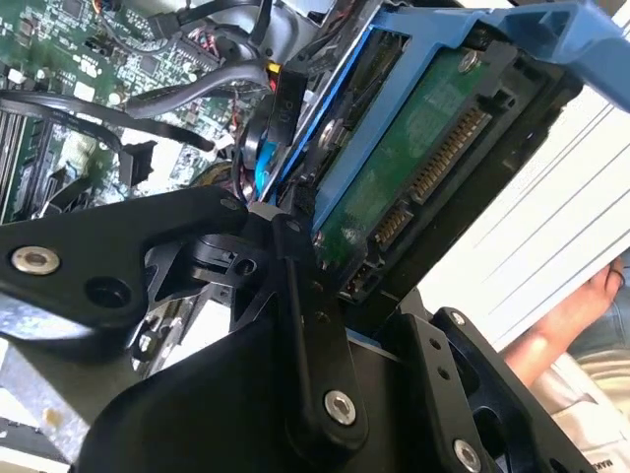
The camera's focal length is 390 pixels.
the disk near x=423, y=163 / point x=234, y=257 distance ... 5.4 centimetres.
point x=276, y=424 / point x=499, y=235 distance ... 37.7 centimetres.
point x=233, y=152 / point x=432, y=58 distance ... 16.6 centimetres.
